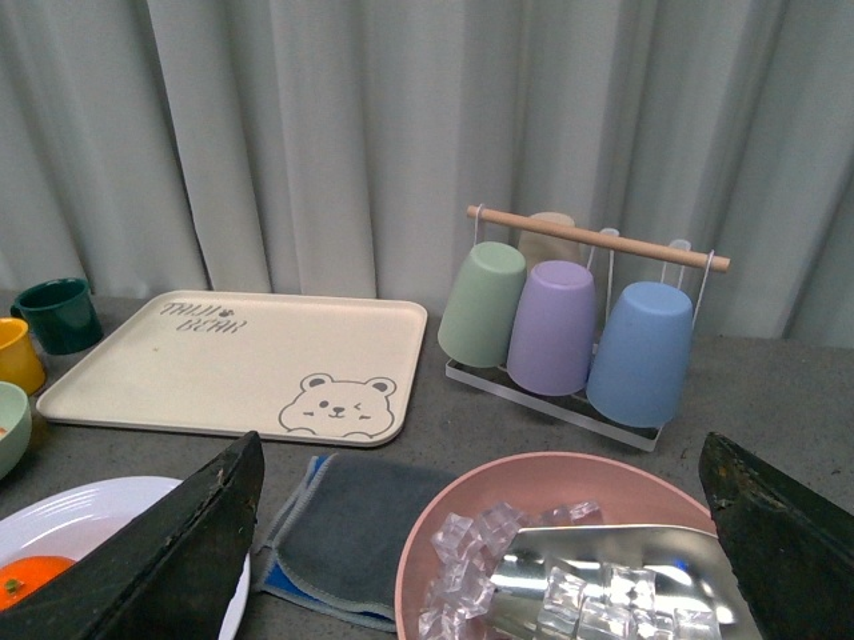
Cropping away the half of the image with the part of the plate at (72, 520), which half would be kept, right or left?
(A) left
(B) right

B

Compared with panning right, does panning the camera left carry more or less chance of the cup rack at (574, 410) blocking the middle of the view?
(A) less
(B) more

A

